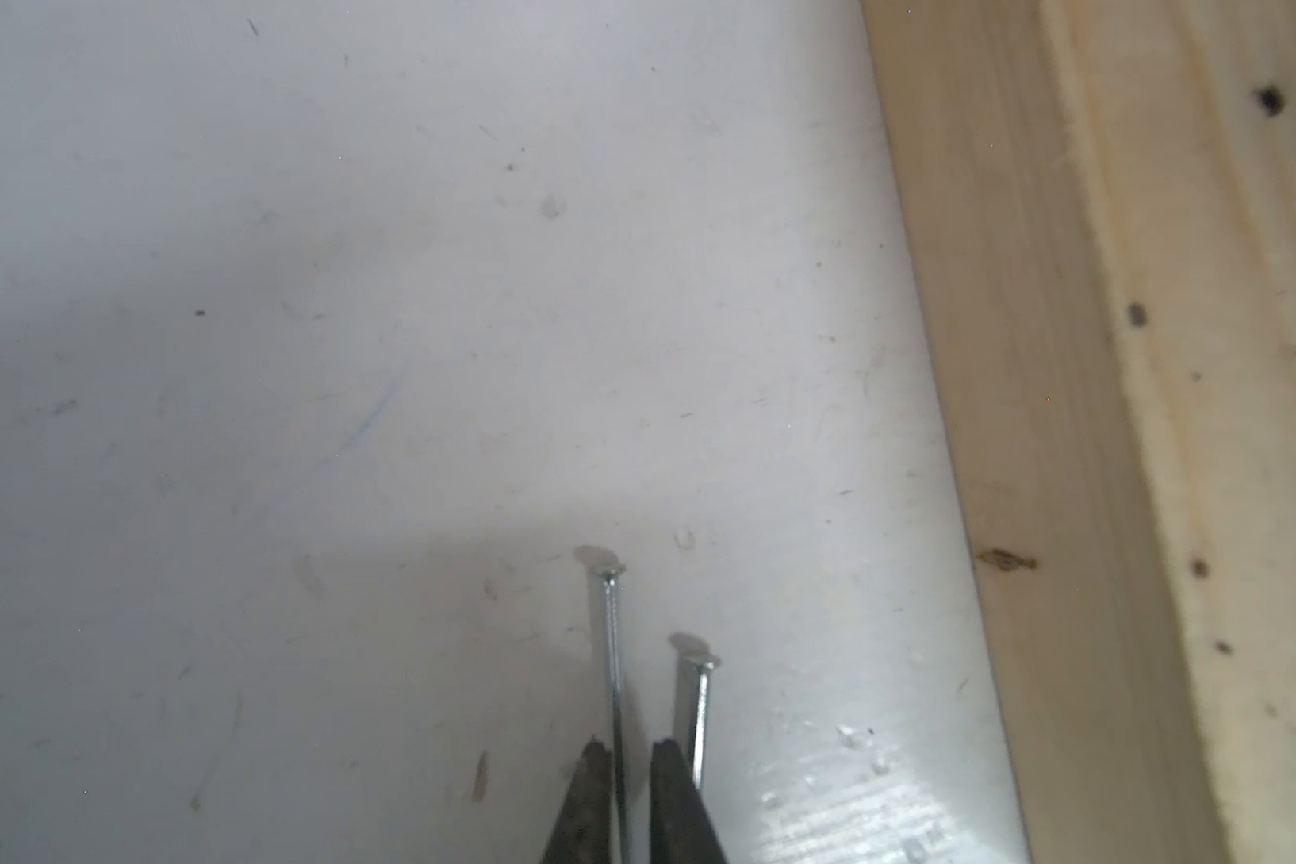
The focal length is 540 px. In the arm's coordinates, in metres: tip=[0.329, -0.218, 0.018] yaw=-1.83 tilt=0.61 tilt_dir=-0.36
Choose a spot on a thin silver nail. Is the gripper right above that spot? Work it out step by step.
Thin silver nail: at (611, 658)
Spot straight below the gripper: (625, 751)
Gap right in the image: about -0.002 m
Gap up in the image: about 0.016 m
Image right, in the arm's axes = (cos(yaw), sin(yaw)) = (cos(-1.83), sin(-1.83)) = (-0.256, -0.967)
Image up, in the arm's axes = (-sin(yaw), cos(yaw)) = (0.967, -0.256)
Move = gap right * image right + gap up * image up = -0.002 * (-0.256, -0.967) + 0.016 * (0.967, -0.256) = (0.016, -0.002) m
Target = tip + move = (0.329, -0.218) + (0.016, -0.002) = (0.345, -0.220) m
Length of the move = sqrt(0.016^2 + (-0.002)^2) = 0.016 m
Lined up (within 0.02 m)? 0.016 < 0.02, so yes
